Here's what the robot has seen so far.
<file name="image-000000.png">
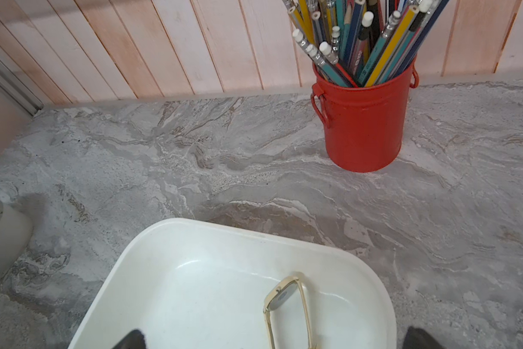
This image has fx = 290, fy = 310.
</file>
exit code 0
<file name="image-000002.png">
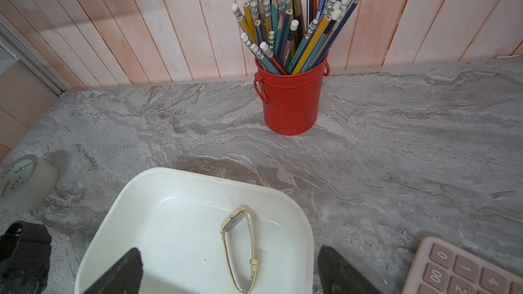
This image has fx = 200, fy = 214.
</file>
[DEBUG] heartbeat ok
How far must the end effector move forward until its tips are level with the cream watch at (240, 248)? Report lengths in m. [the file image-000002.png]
0.113 m
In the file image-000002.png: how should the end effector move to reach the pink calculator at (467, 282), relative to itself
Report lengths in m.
right 0.218 m, down 0.100 m and forward 0.052 m
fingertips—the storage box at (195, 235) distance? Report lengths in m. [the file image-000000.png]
0.218 m
